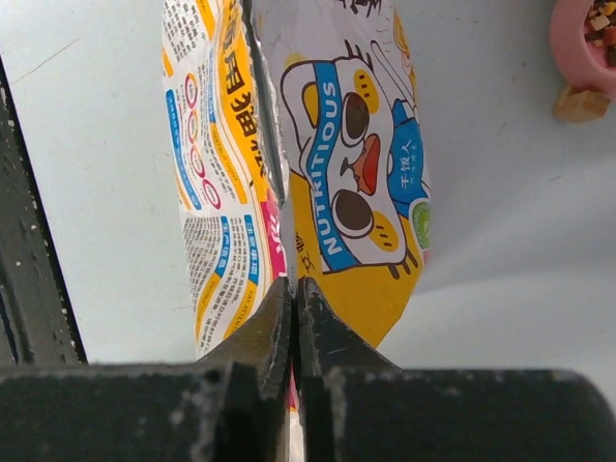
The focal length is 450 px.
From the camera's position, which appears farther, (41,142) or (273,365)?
(41,142)

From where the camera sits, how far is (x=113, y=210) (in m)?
0.41

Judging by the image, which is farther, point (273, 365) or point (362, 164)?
point (362, 164)

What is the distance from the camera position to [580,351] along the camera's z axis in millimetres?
427

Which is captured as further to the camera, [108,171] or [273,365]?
[108,171]

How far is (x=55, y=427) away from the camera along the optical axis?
3.1 centimetres

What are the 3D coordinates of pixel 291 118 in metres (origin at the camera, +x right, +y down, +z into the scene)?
(-0.007, -0.046, 0.184)

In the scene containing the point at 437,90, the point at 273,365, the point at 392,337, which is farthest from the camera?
the point at 392,337

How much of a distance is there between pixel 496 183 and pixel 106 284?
37.5 cm

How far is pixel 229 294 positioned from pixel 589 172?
0.36 metres

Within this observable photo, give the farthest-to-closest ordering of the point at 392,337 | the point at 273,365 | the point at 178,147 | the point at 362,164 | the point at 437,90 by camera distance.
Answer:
the point at 392,337 > the point at 437,90 > the point at 178,147 > the point at 362,164 > the point at 273,365

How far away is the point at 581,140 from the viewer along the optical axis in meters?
0.40

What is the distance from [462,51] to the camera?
0.39 m

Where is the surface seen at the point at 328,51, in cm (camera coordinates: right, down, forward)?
(1.0, -8.4, 20.8)

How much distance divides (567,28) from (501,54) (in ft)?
0.18

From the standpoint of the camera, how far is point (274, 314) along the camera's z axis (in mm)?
105

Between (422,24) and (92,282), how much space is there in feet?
1.26

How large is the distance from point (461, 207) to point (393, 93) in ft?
0.61

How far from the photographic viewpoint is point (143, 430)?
0.102 feet

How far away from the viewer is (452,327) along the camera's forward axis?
0.42 m

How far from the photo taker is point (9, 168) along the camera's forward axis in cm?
40.2

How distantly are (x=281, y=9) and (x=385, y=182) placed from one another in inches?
4.45

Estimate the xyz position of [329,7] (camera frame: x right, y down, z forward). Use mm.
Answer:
(10, -109, 218)
